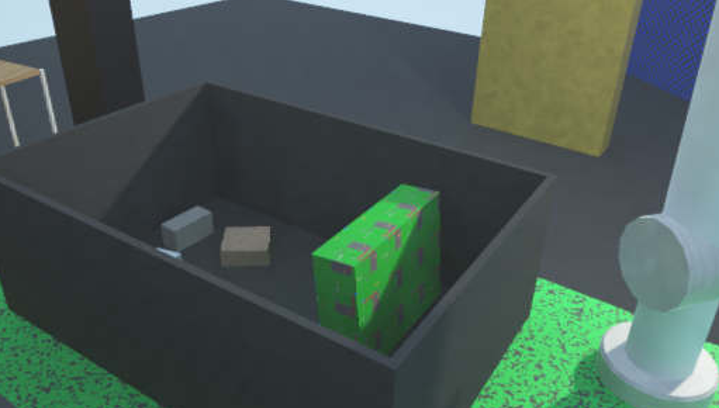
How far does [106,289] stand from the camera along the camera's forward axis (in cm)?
68.7

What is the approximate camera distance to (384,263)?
2.435ft

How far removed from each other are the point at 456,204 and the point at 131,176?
0.497 metres

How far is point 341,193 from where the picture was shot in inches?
38.41

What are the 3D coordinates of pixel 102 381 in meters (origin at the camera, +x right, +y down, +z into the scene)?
(-0.307, 0.213, 0.758)

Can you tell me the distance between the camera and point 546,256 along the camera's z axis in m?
2.509

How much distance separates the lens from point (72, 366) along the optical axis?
77.8cm

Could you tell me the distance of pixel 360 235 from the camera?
743 millimetres

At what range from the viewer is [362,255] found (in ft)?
2.306

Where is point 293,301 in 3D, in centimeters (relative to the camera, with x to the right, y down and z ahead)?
(-9.3, 13.8, 89.2)

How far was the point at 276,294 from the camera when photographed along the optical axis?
35.62 inches

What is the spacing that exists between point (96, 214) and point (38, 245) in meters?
0.202

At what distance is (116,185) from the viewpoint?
948 mm

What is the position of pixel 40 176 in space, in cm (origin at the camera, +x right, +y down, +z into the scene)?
(-42.4, -3.6, 83.8)
